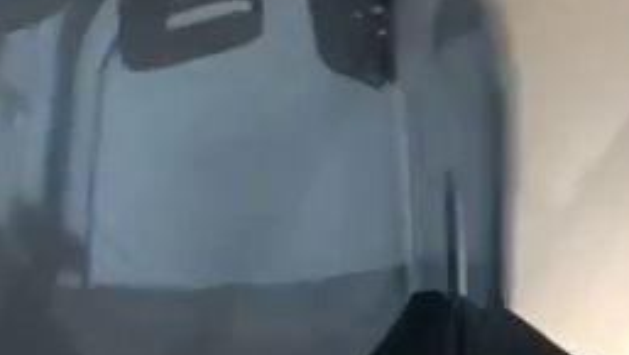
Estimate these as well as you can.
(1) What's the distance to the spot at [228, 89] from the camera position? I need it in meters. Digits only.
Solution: 0.134
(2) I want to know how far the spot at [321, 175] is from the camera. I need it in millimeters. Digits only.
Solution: 139
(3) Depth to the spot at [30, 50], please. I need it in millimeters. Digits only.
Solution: 134
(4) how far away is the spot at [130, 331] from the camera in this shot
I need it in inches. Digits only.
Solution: 6.1
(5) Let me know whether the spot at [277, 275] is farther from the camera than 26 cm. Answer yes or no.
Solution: No
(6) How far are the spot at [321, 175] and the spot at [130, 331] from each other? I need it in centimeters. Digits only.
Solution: 5.0
